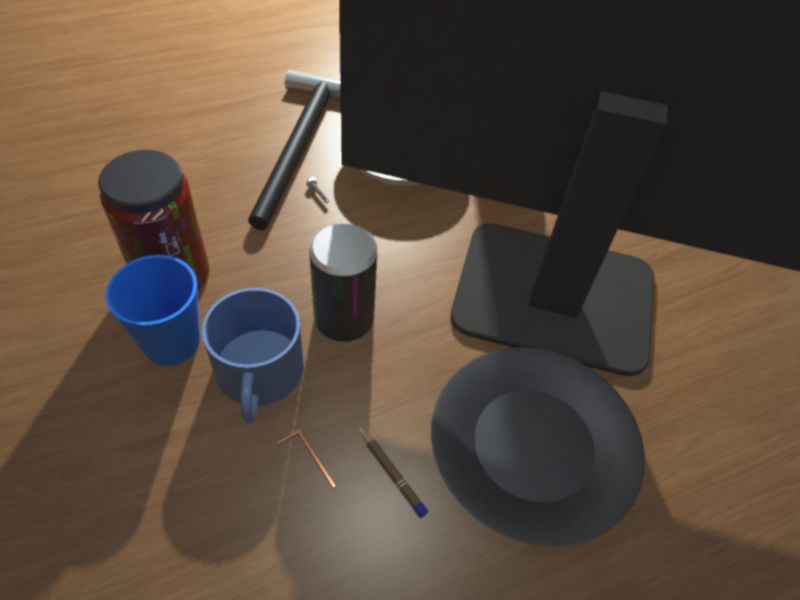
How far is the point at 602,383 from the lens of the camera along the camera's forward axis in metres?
0.711

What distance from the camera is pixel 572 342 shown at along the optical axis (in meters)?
0.747

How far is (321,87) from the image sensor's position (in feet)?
3.152

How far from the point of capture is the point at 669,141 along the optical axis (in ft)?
1.944

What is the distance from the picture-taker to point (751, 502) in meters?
0.660

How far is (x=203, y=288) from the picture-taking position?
2.536 ft

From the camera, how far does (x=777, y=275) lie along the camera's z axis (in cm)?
83.6

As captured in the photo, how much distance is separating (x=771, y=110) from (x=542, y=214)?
0.349 meters

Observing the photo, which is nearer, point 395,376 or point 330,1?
point 395,376

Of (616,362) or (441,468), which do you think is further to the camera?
(616,362)

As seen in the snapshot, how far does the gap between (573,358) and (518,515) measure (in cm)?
18.9

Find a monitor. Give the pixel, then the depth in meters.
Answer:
[582, 146], 0.610 meters

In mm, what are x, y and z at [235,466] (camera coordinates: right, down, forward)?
(-155, 157, 651)

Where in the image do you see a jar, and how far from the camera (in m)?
(152, 210), 0.647 m

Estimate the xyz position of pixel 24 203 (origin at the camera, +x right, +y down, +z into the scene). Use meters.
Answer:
(-0.454, -0.117, 0.833)

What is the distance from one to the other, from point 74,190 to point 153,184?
0.262 meters

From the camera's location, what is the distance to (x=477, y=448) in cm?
67.2

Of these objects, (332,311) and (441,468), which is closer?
(441,468)

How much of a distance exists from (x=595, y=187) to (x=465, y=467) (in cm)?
28.6
